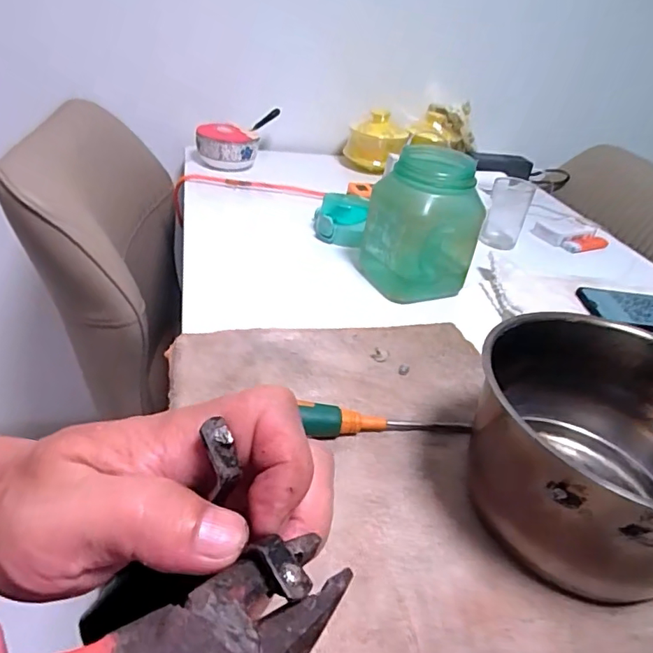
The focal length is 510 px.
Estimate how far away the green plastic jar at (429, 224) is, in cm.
57.9
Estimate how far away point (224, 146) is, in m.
0.84
